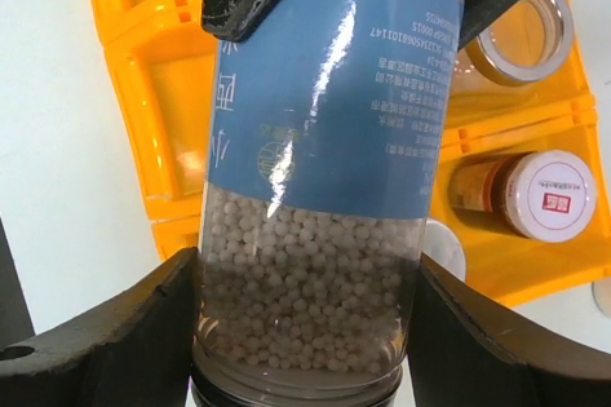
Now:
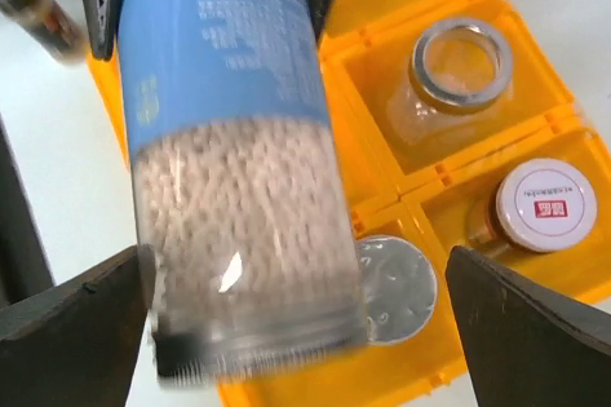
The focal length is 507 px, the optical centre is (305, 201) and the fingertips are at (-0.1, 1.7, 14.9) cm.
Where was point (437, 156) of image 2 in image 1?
[463, 119]
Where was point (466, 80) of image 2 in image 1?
[518, 50]
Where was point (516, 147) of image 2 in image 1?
[536, 129]
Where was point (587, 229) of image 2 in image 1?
[579, 229]
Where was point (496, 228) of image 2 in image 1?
[496, 203]
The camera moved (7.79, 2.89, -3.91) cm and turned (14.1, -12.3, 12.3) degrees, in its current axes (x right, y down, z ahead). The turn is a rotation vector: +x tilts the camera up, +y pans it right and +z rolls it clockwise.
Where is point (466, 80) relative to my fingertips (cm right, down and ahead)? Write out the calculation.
Match in image 1: (518, 50)
Lens distortion: small
Corrected for the turn = (518, 50) rotated by (-14.1, 12.3, -12.3) degrees = (616, 113)
Parallax in x = 616 - 466 = 150 px
Pixels from centre = 616 - 305 = 311 px
Depth = (focal length * move right - pixels from centre * move ahead) / parallax = (507 * 7.79 - 311 * (-3.91)) / 150 = (3949.53 - (-1216.01)) / 150 = 5165.54 / 150 = 34.4 cm
Right of the camera = (x - centre x) * depth / focal length = (466 - 305) * 34.4 / 507 = 10.9 cm
Down from the camera = (y - centre y) * depth / focal length = (80 - 201) * 34.4 / 507 = -8.2 cm
Offset = (right, down, depth) - fingertips = (10.9, -8.2, 34.4) - (-0.1, 1.7, 14.9) = (11.0, -9.9, 19.5) cm
Would the fingertips close on that exact spot? no
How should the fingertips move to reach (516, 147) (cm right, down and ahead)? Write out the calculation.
Match in image 1: (536, 129)
Lens distortion: small
Corrected for the turn = (536, 129) rotated by (-14.1, 12.3, -12.3) degrees = (667, 187)
Parallax in x = 667 - 516 = 151 px
Pixels from centre = 667 - 305 = 362 px
Depth = (focal length * move right - pixels from centre * move ahead) / parallax = (507 * 7.79 - 362 * (-3.91)) / 151 = (3949.53 - (-1415.42)) / 151 = 5364.95 / 151 = 35.5 cm
Right of the camera = (x - centre x) * depth / focal length = (516 - 305) * 35.5 / 507 = 14.8 cm
Down from the camera = (y - centre y) * depth / focal length = (147 - 201) * 35.5 / 507 = -3.8 cm
Offset = (right, down, depth) - fingertips = (14.8, -3.8, 35.5) - (-0.1, 1.7, 14.9) = (14.9, -5.5, 20.6) cm
Would the fingertips close on that exact spot? no
